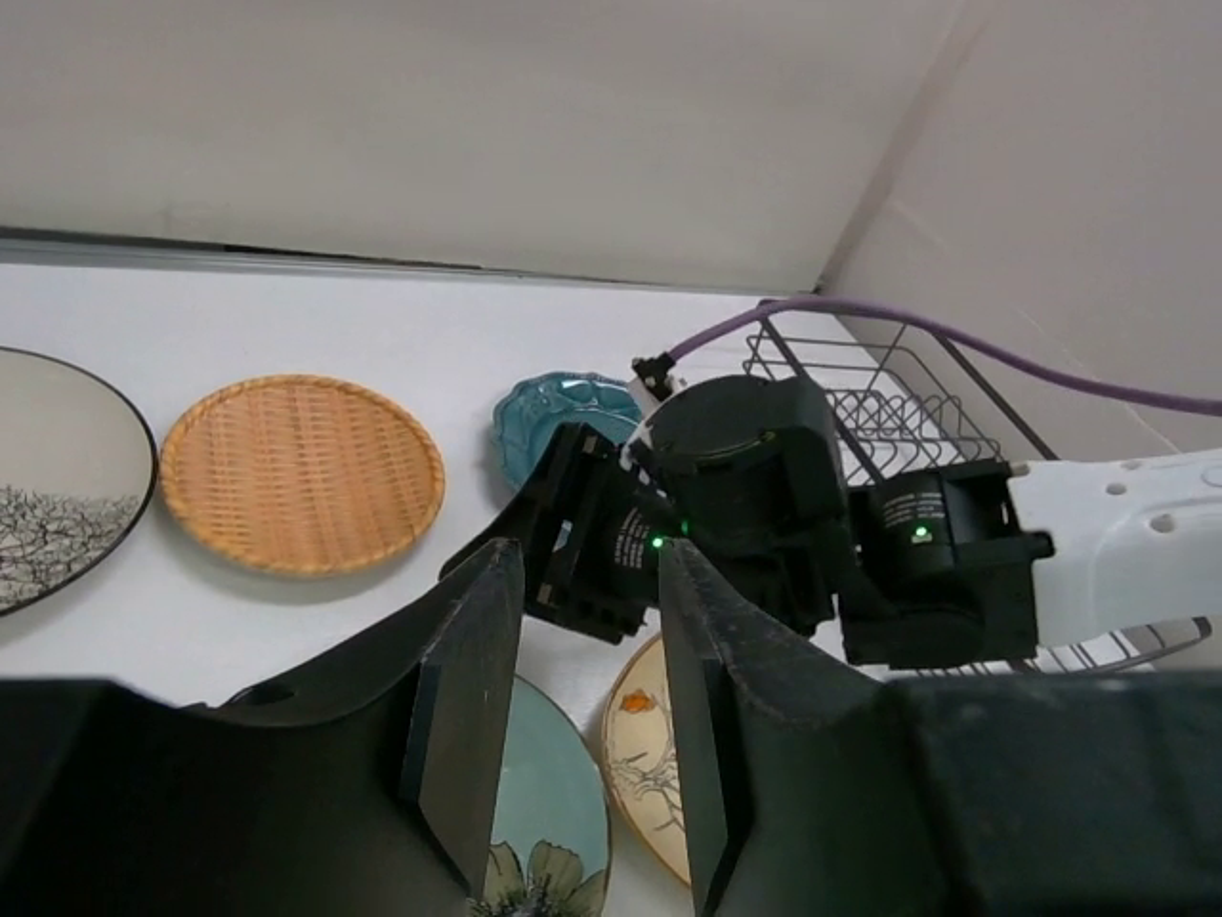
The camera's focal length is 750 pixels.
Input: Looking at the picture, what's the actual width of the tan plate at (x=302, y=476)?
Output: 173mm
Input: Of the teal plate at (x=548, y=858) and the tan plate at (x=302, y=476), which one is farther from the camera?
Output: the tan plate
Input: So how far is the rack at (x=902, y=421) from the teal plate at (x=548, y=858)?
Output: 647mm
